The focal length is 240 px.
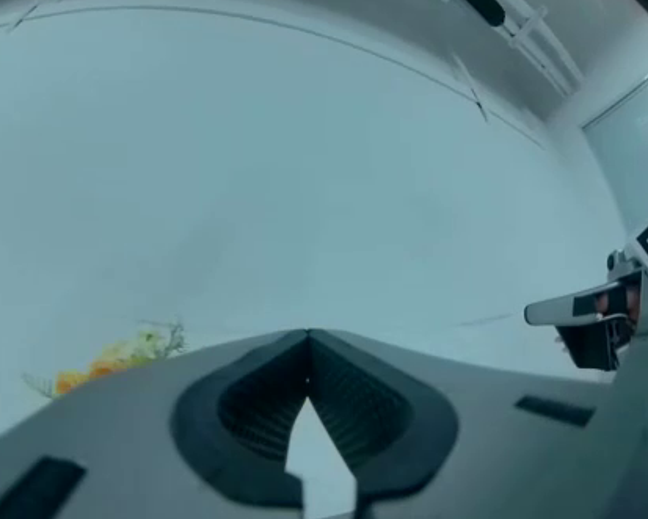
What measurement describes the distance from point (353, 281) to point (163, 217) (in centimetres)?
39.2

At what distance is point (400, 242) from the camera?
0.561 metres

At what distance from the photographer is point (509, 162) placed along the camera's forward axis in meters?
0.911

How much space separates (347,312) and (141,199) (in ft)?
1.492

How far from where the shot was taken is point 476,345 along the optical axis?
59.0 cm

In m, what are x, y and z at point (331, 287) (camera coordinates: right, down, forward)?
(0.016, 0.056, 0.472)

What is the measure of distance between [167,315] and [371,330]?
381 millimetres

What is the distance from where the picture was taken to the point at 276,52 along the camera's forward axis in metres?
0.557

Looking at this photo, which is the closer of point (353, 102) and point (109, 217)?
point (109, 217)

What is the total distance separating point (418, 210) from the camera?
605mm

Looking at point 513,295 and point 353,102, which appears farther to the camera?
point 513,295

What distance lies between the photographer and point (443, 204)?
651mm

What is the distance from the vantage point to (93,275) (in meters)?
0.308

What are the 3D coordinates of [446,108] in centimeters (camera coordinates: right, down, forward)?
(52.5, -60.2, 80.8)

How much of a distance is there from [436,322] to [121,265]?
67.1 centimetres

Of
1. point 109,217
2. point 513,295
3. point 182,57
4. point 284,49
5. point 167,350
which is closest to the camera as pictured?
point 167,350

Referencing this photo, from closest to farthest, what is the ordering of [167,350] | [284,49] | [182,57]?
[167,350] < [182,57] < [284,49]

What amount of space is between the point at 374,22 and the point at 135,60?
4.029ft

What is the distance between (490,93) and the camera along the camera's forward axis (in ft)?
3.882

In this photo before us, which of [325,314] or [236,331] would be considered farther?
[325,314]

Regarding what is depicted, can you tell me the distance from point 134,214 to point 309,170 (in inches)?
14.84

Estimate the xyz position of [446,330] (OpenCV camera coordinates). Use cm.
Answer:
(30.0, 18.0, 56.0)

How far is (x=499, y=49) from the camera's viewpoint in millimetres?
1303
